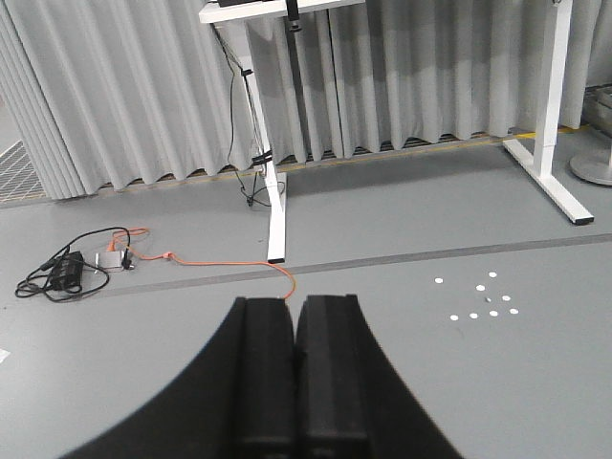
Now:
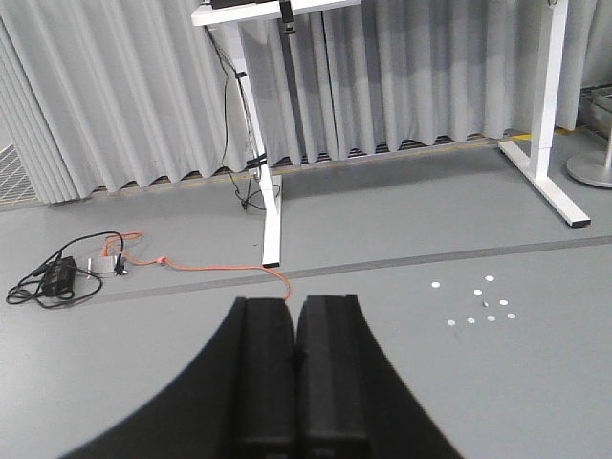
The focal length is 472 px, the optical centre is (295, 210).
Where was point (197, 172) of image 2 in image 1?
[202, 170]
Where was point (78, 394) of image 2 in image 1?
[86, 385]
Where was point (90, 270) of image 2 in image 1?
[97, 264]
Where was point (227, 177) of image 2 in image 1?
[232, 174]
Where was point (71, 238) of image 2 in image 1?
[78, 233]
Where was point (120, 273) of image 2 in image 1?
[127, 267]
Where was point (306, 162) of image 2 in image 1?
[311, 159]
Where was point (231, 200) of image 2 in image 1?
[237, 197]
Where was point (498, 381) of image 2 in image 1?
[500, 374]
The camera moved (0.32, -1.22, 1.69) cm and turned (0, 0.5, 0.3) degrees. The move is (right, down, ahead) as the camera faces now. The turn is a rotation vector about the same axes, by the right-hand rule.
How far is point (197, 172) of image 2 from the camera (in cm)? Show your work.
Match in image 1: (202, 170)
Lens distortion: small
Without the rotation = (202, 170) rotated by (0, -0.5, -0.3) degrees = (198, 170)
Disparity in y = 170 − 172 = -2 px, too small to triangulate
Estimated depth ≈ 236.1 cm
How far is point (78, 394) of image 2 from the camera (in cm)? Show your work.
Match in image 1: (86, 385)
Lens distortion: small
Without the rotation = (86, 385) rotated by (0, -0.5, -0.3) degrees = (82, 387)
Disparity in y = 387 − 394 = -7 px, too small to triangulate
Estimated depth ≈ 129.2 cm
